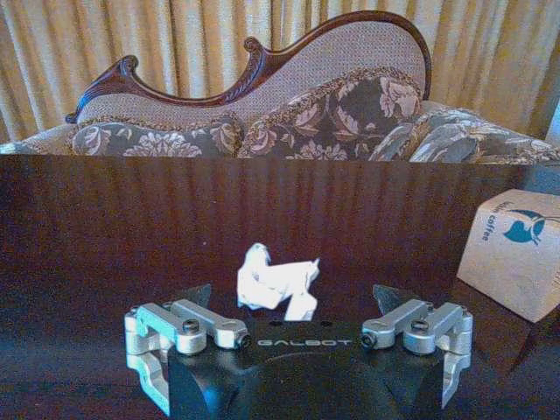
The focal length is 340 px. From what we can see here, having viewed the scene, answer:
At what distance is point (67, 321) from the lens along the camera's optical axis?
0.713 feet

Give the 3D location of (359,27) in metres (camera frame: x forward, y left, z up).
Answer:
(1.443, -0.349, 0.782)

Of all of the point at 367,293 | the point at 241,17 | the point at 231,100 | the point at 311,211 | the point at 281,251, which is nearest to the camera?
the point at 367,293

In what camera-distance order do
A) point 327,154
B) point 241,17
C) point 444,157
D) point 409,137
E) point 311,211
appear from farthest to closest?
point 241,17, point 327,154, point 409,137, point 444,157, point 311,211

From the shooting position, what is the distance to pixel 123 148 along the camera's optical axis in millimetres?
1386

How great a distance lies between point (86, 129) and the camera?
4.576ft

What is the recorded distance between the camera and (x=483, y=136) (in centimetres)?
101.1

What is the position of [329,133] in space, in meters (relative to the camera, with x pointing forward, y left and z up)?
(1.352, -0.208, 0.310)

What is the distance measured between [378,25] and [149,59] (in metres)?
1.309

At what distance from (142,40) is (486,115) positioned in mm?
2127

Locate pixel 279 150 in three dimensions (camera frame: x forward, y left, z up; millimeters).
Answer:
(1363, -11, 243)

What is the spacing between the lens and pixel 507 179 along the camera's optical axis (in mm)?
448

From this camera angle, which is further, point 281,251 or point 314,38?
point 314,38

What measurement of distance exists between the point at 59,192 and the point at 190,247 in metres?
0.205

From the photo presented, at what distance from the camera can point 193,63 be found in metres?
2.011

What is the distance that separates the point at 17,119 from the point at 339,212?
8.376 feet

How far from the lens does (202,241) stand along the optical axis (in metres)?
0.304

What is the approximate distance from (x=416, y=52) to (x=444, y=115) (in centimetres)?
38.9

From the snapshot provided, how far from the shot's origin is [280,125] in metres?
1.370

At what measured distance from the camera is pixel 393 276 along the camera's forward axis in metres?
0.261

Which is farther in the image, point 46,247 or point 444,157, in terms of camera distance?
point 444,157

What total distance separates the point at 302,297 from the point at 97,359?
12.4 centimetres

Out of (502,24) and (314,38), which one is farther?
(502,24)
